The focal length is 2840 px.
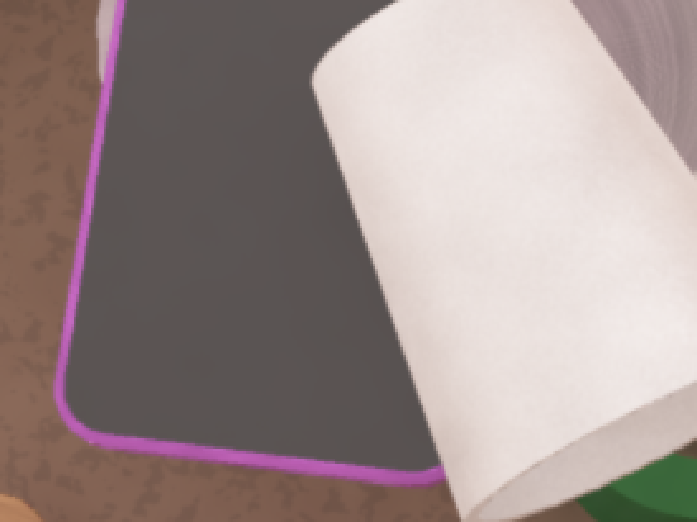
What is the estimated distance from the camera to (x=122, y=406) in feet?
1.667

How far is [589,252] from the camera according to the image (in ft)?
1.482

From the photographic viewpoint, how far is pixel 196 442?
506mm

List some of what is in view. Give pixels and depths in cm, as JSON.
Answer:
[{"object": "cup", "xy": [541, 244], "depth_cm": 45.3}]

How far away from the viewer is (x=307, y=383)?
506 millimetres
